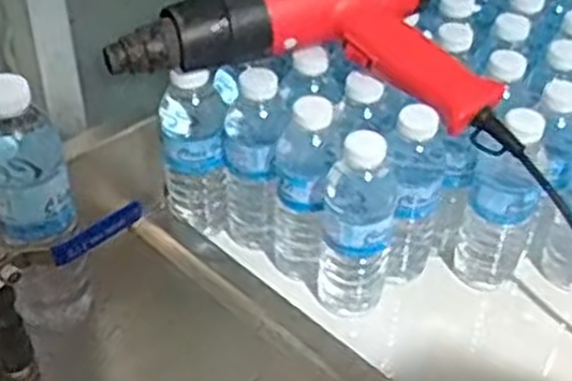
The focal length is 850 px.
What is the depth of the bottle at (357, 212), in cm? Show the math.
Opposite edges: (370, 130), (346, 317)
True size ≈ 15.4 cm
Apparent size = √((370 - 346)² + (317 - 130)²) = 189 px
Distance from the camera = focal length × true size / apparent size = 850 × 15.4 / 189 = 69.3 cm
